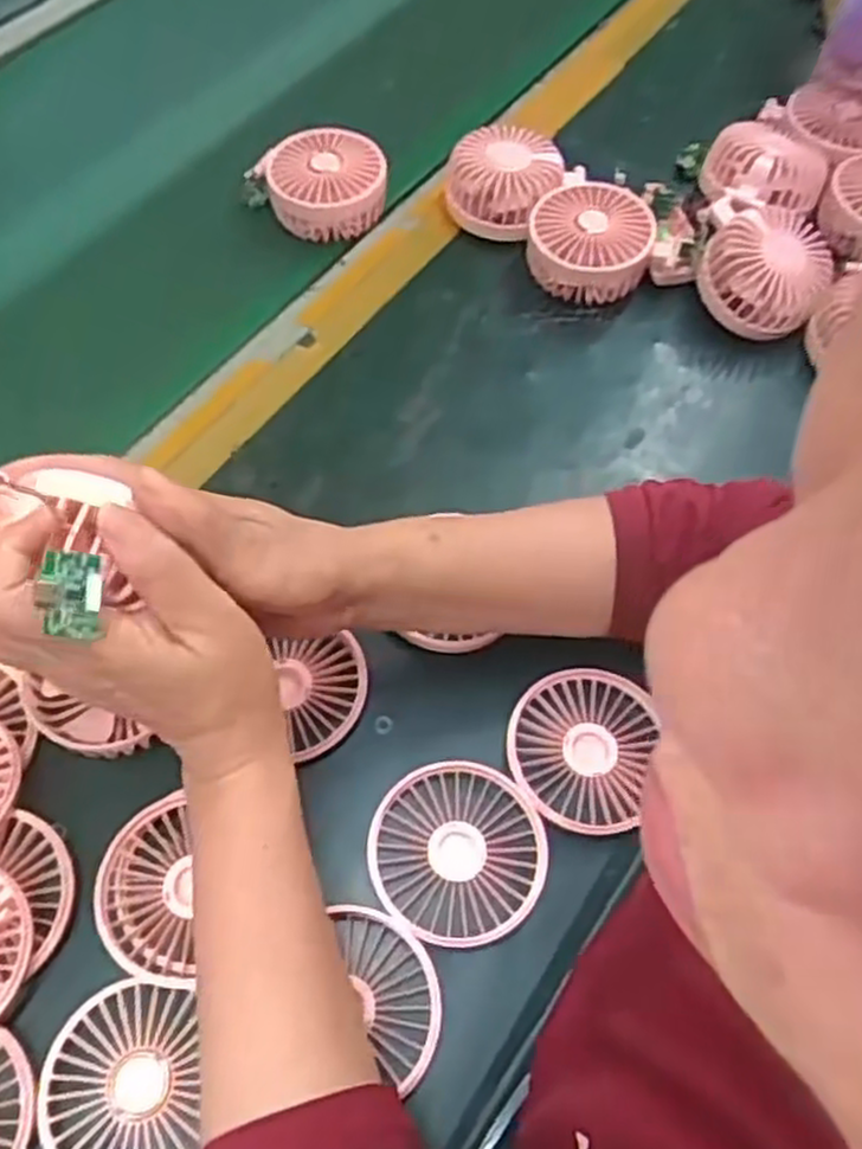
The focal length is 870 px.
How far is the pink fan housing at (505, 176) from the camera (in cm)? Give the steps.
Edges: (444, 180), (563, 180)
Physical size ≈ 8.8 cm
Size in pixels = 563 − 444 = 119 px
Distance = focal length × physical size ÷ size in pixels = 870 × 8.8 ÷ 119 = 64.3 cm
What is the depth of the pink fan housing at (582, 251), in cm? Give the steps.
Edges: (526, 241), (655, 241)
Physical size ≈ 9.2 cm
Size in pixels = 655 − 526 = 129 px
Distance = focal length × physical size ÷ size in pixels = 870 × 9.2 ÷ 129 = 62.0 cm
